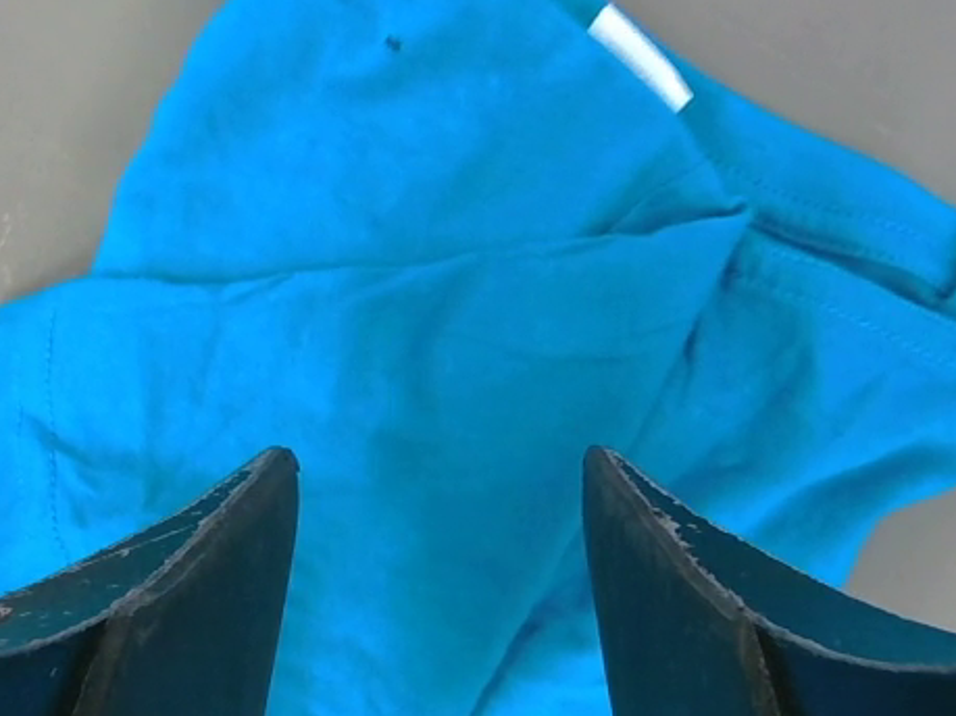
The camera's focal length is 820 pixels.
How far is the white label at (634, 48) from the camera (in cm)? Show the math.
Actual span ≈ 2.3 cm
Edge pixels: (598, 16), (689, 99)
Span in the image = √((689 - 598)² + (99 - 16)²) = 123 px
Depth = focal length × actual span / span in the image = 820 × 2.3 / 123 = 15.3 cm
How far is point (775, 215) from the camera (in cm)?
16.1
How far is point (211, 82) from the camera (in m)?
0.157
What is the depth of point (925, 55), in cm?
18.3
